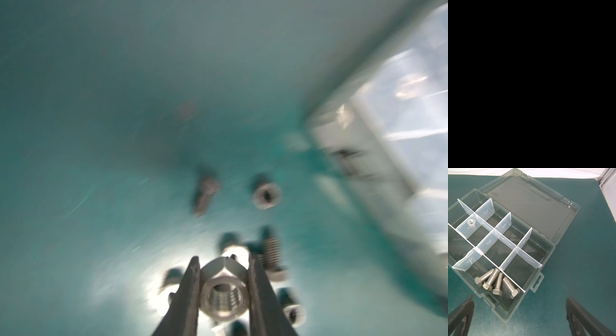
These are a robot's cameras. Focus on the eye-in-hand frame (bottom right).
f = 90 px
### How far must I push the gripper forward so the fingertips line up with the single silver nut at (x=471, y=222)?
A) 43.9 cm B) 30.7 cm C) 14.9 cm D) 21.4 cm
D

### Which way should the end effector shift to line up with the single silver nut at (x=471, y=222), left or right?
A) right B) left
B

